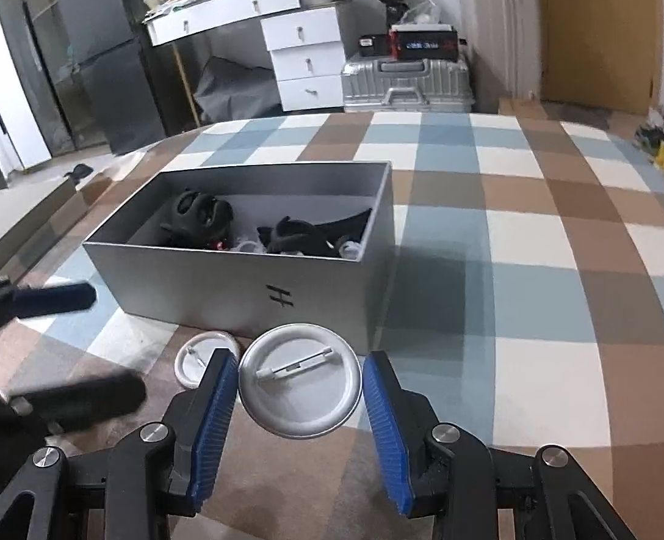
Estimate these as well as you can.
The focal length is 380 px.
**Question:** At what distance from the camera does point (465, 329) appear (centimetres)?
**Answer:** 19.8 centimetres

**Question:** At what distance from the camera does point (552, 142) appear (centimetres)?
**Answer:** 36.3 centimetres

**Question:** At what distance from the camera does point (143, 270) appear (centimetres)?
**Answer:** 20.1 centimetres

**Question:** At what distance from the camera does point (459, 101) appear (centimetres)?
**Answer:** 120.2 centimetres

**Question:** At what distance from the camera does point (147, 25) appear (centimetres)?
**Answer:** 142.4 centimetres

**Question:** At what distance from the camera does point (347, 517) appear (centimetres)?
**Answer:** 13.2 centimetres

